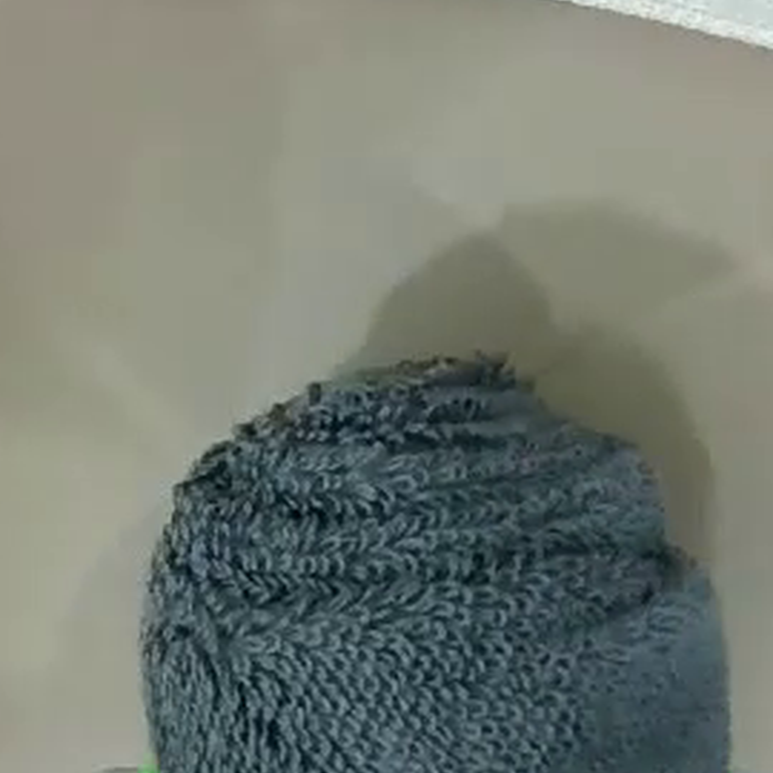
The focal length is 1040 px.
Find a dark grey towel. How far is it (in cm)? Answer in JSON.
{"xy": [436, 657], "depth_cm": 9.0}
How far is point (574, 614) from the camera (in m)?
0.095
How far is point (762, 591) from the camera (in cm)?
16.1
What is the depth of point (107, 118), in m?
0.164
